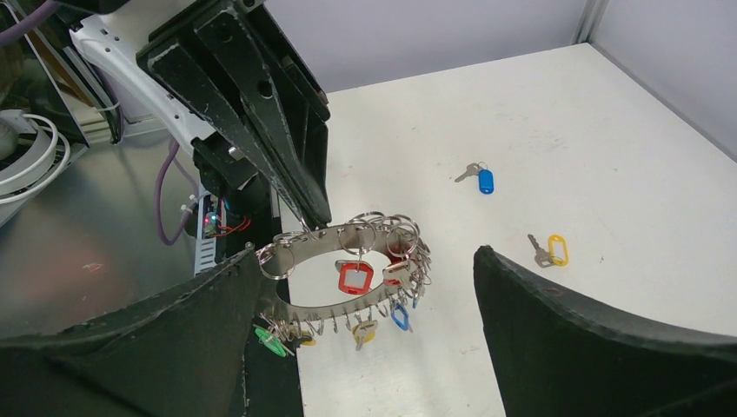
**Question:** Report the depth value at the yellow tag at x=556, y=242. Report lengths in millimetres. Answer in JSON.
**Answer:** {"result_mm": 510}

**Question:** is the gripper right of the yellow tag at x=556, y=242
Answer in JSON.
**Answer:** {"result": false}

